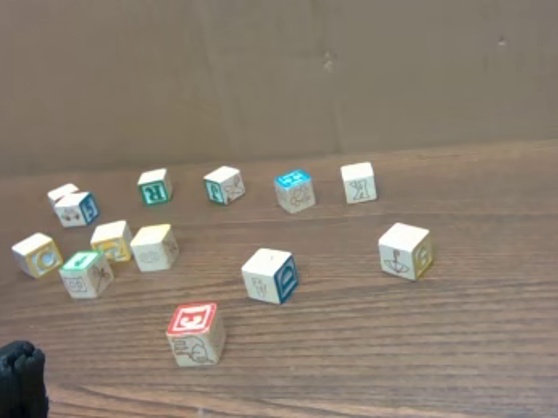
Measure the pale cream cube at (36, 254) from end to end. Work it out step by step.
Real size ≈ 3.8 cm
Opposite edges: (27, 237), (46, 271)
Apparent size = √((46 − 27)² + (271 − 237)²) = 39 px
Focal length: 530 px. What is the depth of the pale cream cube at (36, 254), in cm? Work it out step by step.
Depth = focal length × real size ÷ apparent size = 530 × 3.8 ÷ 39 = 51.6 cm
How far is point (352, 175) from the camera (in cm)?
51.8
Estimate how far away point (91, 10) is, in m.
0.657
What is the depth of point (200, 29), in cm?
62.9
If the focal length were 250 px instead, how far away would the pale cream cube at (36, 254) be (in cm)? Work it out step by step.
Depth = focal length × real size ÷ apparent size = 250 × 3.8 ÷ 39 = 24.4 cm
